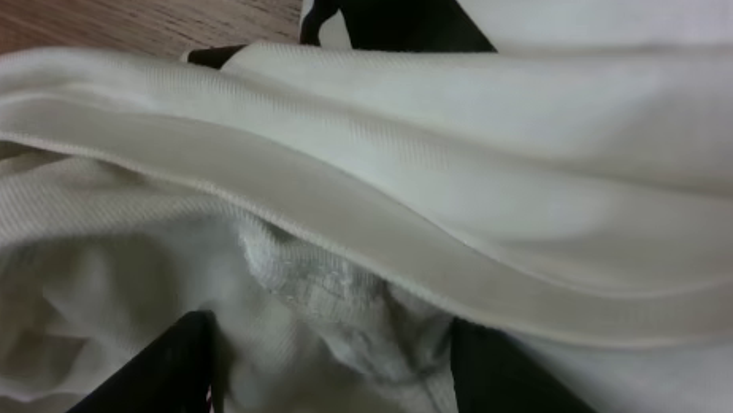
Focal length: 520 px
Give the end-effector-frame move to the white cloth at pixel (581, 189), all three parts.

right by 3.6 cm, then up by 3.4 cm, then back by 0.5 cm

